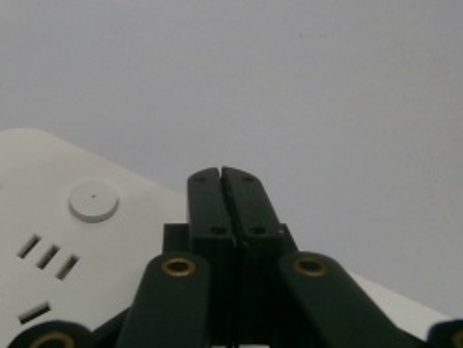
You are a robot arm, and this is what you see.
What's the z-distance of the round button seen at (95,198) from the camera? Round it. 12 centimeters
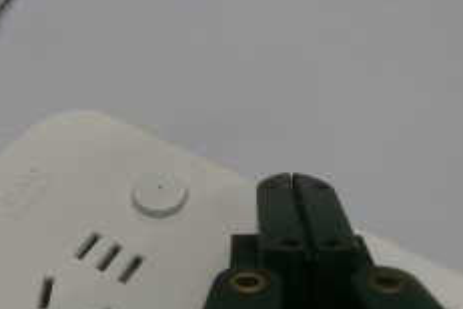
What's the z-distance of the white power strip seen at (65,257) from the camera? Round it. 10 centimeters
